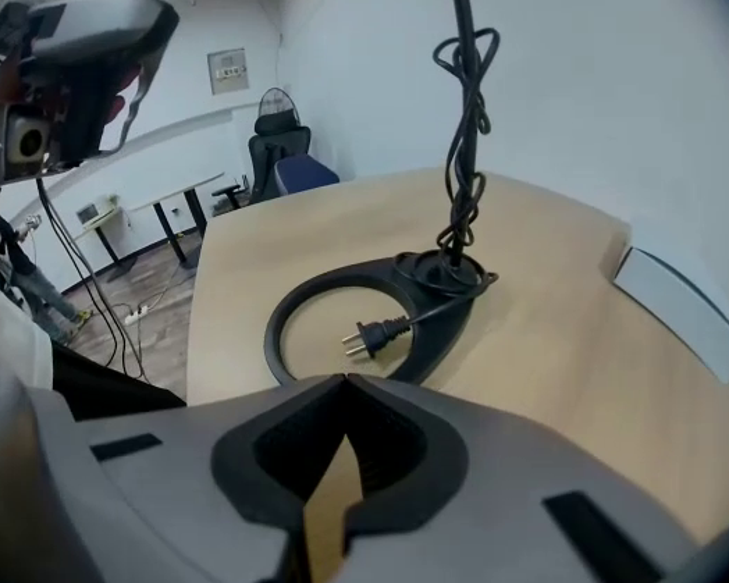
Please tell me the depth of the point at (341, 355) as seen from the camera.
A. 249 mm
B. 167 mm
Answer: B
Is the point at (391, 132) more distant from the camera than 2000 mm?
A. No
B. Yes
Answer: A
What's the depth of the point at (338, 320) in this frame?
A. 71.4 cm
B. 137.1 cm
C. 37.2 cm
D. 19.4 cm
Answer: D
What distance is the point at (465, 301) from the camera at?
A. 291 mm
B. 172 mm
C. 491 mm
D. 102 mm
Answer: B
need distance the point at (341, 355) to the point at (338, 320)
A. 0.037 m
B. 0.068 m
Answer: A
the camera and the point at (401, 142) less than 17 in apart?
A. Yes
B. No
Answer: B
